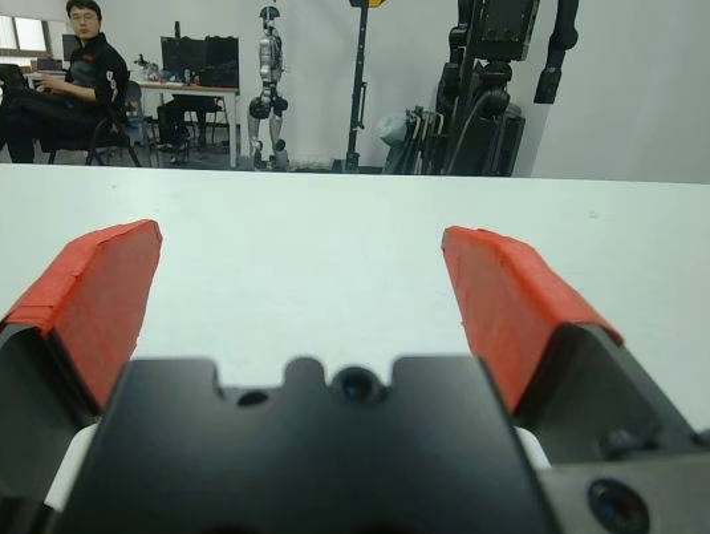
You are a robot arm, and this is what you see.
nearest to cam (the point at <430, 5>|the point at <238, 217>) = The point at <238, 217>.
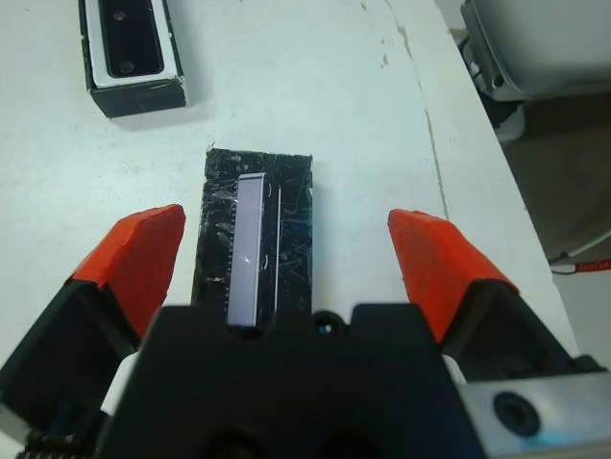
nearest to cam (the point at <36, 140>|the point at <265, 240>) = The point at <265, 240>.
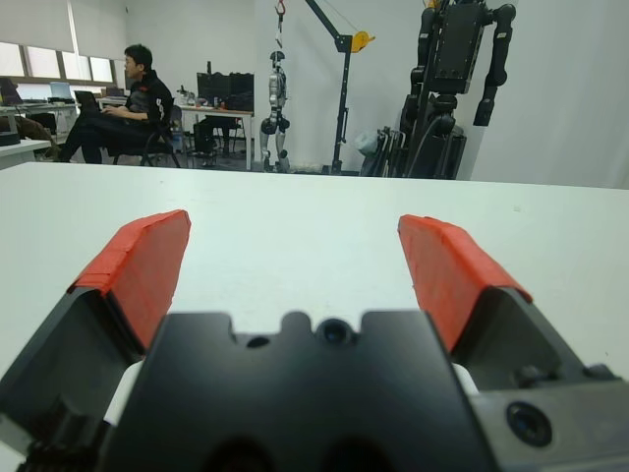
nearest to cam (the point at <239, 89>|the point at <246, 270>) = The point at <246, 270>.
